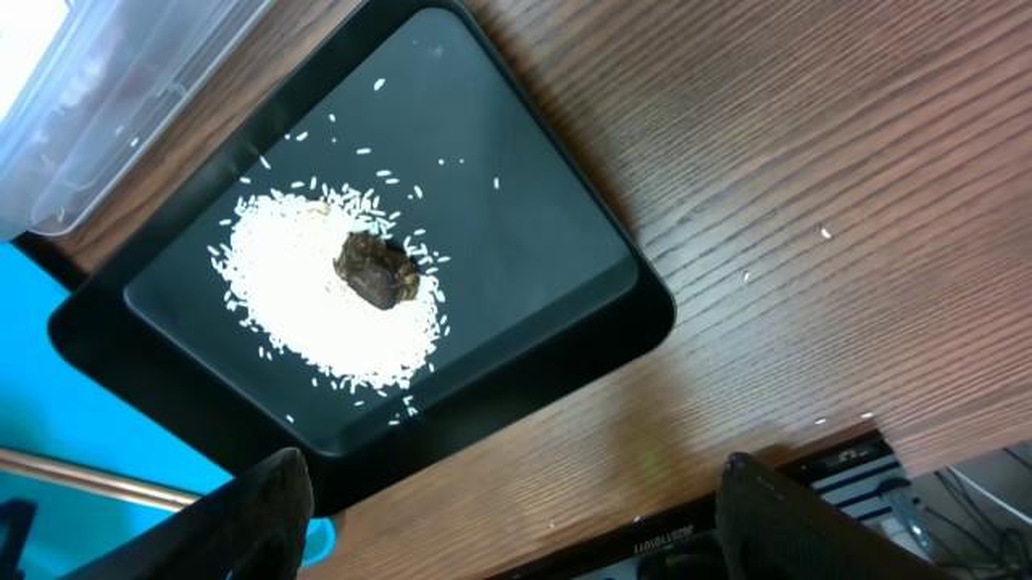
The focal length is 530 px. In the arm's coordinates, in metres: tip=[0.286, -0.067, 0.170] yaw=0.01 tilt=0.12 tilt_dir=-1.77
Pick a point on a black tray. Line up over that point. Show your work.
Black tray: pixel (557, 308)
Going straight down, the gripper lands at: (523, 166)
Gap right in the image ~ 0.019 m
Gap up in the image ~ -0.080 m
Image right, in the arm's axes = (cos(yaw), sin(yaw)) = (cos(0.01), sin(0.01)) = (1.000, 0.010)
Image up, in the arm's axes = (-sin(yaw), cos(yaw)) = (-0.010, 1.000)
Move = gap right * image right + gap up * image up = 0.019 * (1.000, 0.010) + (-0.080) * (-0.010, 1.000) = (0.020, -0.080) m
New position = tip + move = (0.286, -0.067) + (0.020, -0.080) = (0.306, -0.147) m
Length of the move = sqrt(0.020**2 + (-0.080)**2) = 0.082 m
Lined up before moving (within 0.02 m)? 0.082 >= 0.02, so no
